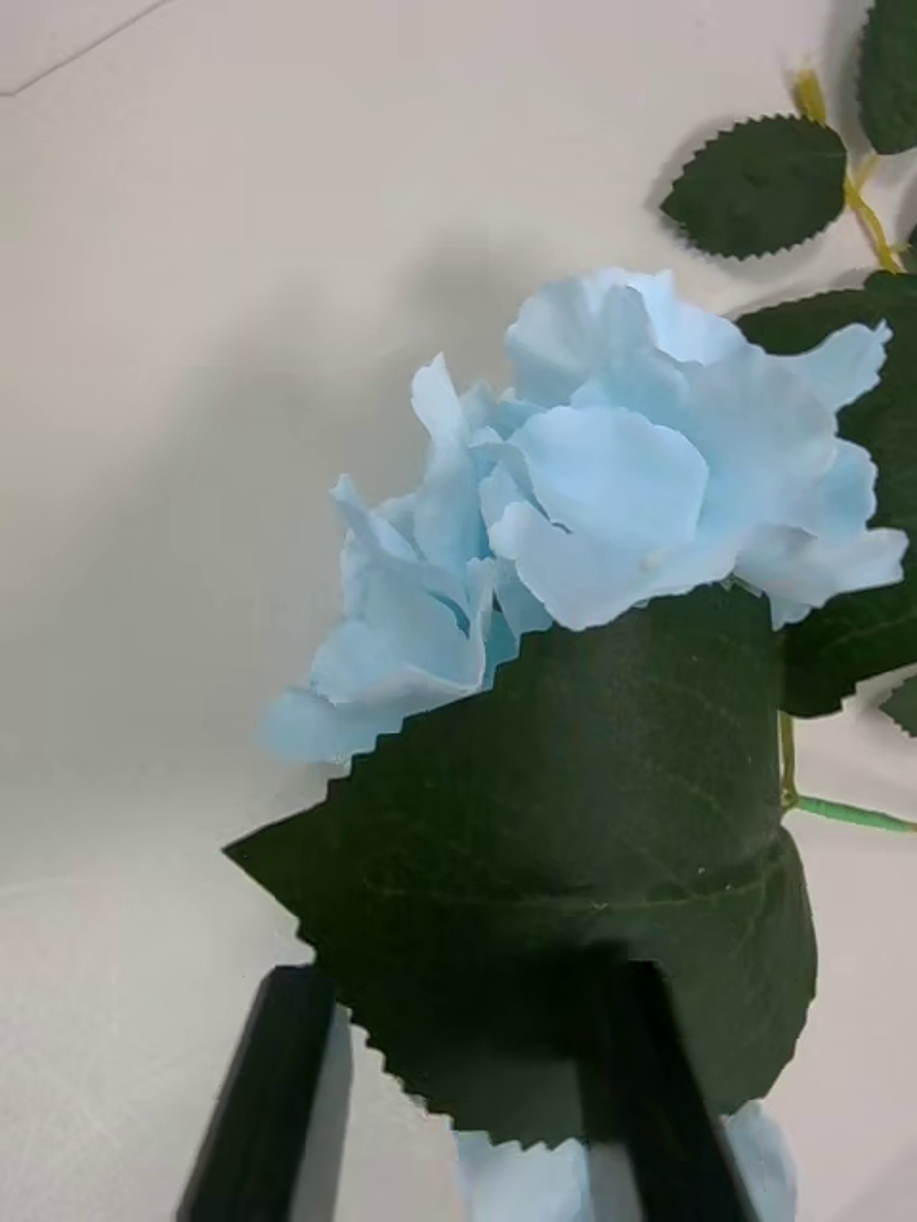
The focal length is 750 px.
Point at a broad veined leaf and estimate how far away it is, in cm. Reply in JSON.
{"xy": [889, 41], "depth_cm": 16.9}
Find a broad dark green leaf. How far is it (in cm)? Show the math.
Position in the image: (772, 184)
Edges: (680, 227), (843, 146)
Span in the image = √((843 − 680)² + (227 − 146)²) = 182 px
Real span ≈ 4.1 cm
Distance = focal length × real span ÷ span in the image = 750 × 4.1 ÷ 182 = 16.9 cm
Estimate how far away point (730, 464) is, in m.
0.10
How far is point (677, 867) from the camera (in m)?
0.09
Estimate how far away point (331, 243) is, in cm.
15.5
